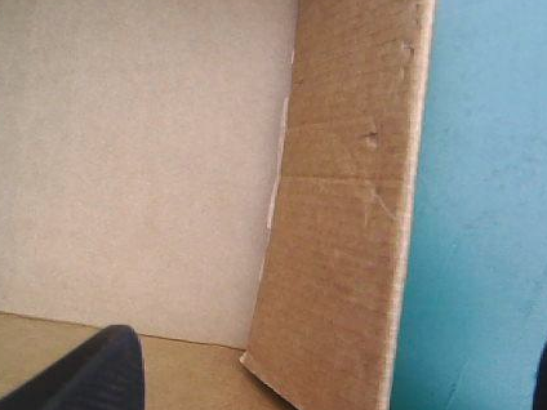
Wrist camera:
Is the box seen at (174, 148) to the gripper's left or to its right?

left

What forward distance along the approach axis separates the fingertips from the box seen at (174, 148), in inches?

7.7

